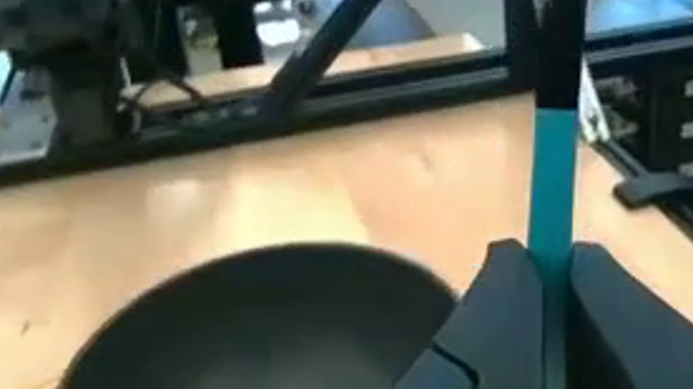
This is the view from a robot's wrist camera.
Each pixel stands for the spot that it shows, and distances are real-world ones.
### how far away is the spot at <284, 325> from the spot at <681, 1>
About 305.5 centimetres.

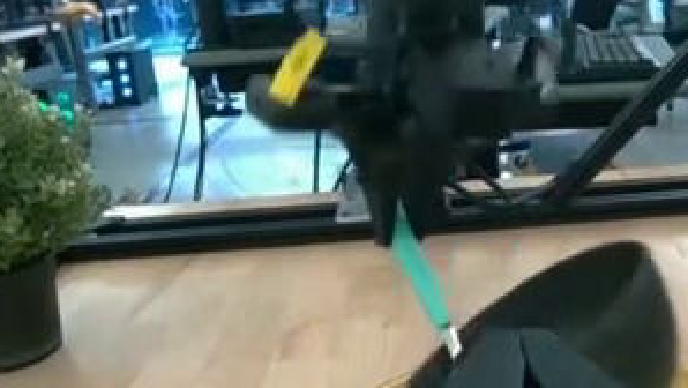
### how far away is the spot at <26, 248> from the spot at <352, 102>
About 26.1 centimetres.

